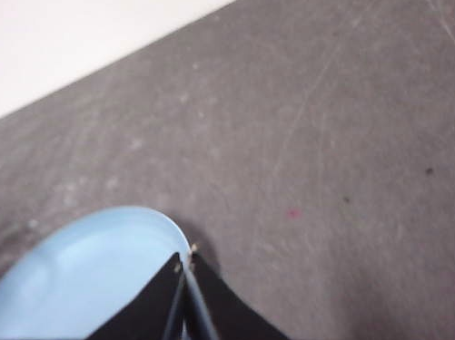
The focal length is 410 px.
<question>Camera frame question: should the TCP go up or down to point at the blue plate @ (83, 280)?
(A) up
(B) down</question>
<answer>B</answer>
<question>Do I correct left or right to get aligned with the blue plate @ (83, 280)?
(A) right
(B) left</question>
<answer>B</answer>
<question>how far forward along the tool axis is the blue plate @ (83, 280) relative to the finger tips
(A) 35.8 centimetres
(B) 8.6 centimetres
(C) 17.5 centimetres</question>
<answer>C</answer>
